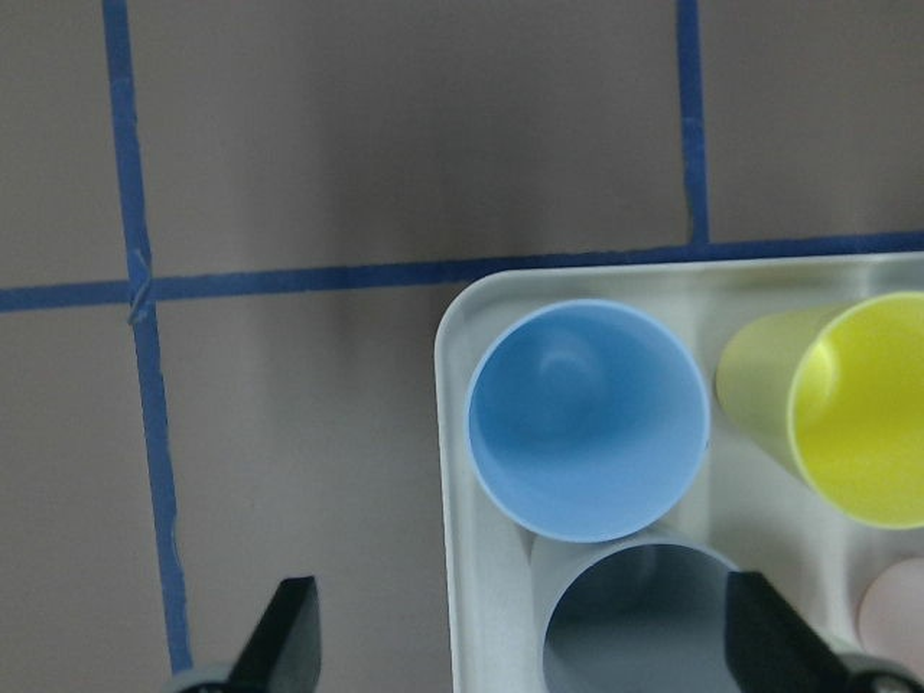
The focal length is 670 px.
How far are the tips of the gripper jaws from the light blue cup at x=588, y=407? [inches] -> 5.3 in
